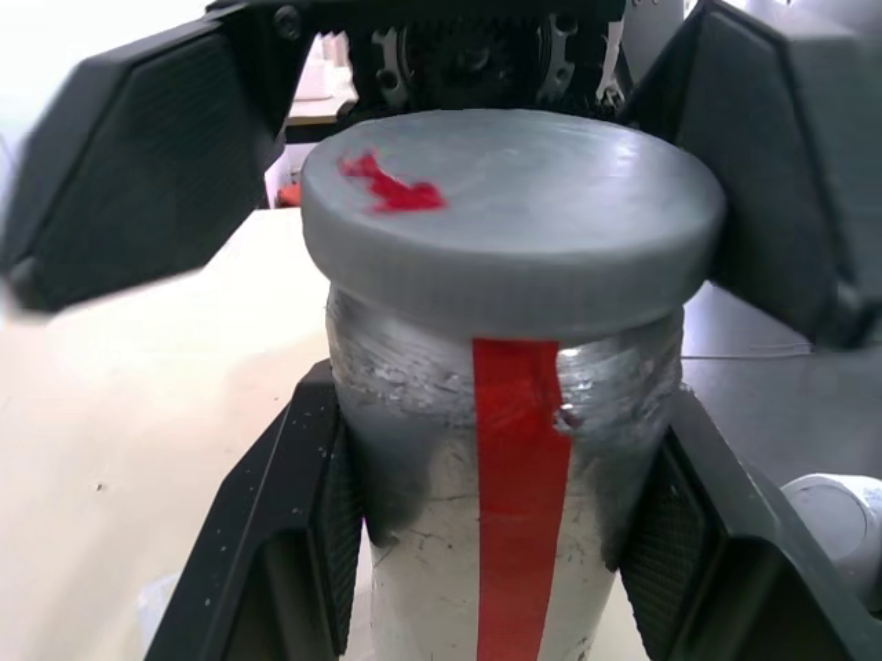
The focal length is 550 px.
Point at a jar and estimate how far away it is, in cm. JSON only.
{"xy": [513, 552], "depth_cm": 6.5}
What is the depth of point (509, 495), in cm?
6.1
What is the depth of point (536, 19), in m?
0.10
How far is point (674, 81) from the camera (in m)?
0.07
